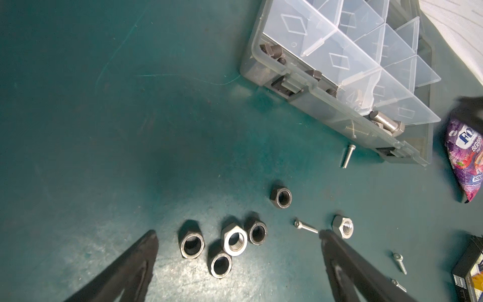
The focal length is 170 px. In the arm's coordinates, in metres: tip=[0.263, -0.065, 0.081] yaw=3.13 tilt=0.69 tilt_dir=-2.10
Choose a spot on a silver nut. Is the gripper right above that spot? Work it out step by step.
Silver nut: pixel (234, 249)
Going straight down, the gripper lands at: (206, 212)
Gap right in the image: about 0.024 m
Gap up in the image: about -0.032 m
Image right, in the arm's axes = (cos(yaw), sin(yaw)) = (cos(3.13), sin(3.13)) = (-1.000, 0.012)
Image up, in the arm's axes = (-sin(yaw), cos(yaw)) = (-0.012, -1.000)
Move = gap right * image right + gap up * image up = 0.024 * (-1.000, 0.012) + (-0.032) * (-0.012, -1.000) = (-0.024, 0.032) m
Goal = tip + move = (0.263, -0.065) + (-0.024, 0.032) = (0.239, -0.033) m
Distance to move = sqrt((-0.024)^2 + 0.032^2) = 0.040 m
Lined up (within 0.02 m)? 0.040 >= 0.02, so no
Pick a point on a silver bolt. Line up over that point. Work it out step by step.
Silver bolt: pixel (299, 224)
Going straight down, the gripper lands at: (206, 212)
Gap right in the image: about 0.109 m
Gap up in the image: about -0.023 m
Image right, in the arm's axes = (cos(yaw), sin(yaw)) = (cos(3.13), sin(3.13)) = (-1.000, 0.012)
Image up, in the arm's axes = (-sin(yaw), cos(yaw)) = (-0.012, -1.000)
Move = gap right * image right + gap up * image up = 0.109 * (-1.000, 0.012) + (-0.023) * (-0.012, -1.000) = (-0.109, 0.024) m
Goal = tip + move = (0.263, -0.065) + (-0.109, 0.024) = (0.154, -0.041) m
Distance to move = sqrt((-0.109)^2 + 0.024^2) = 0.112 m
Already lined up (within 0.02 m)? 0.112 >= 0.02, so no
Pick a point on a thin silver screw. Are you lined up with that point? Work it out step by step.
Thin silver screw: pixel (398, 257)
Going straight down, the gripper lands at: (206, 212)
Gap right in the image: about 0.300 m
Gap up in the image: about -0.090 m
Image right, in the arm's axes = (cos(yaw), sin(yaw)) = (cos(3.13), sin(3.13)) = (-1.000, 0.012)
Image up, in the arm's axes = (-sin(yaw), cos(yaw)) = (-0.012, -1.000)
Move = gap right * image right + gap up * image up = 0.300 * (-1.000, 0.012) + (-0.090) * (-0.012, -1.000) = (-0.299, 0.094) m
Goal = tip + move = (0.263, -0.065) + (-0.299, 0.094) = (-0.036, 0.029) m
Distance to move = sqrt((-0.299)^2 + 0.094^2) = 0.313 m
Lined up (within 0.02 m)? 0.313 >= 0.02, so no
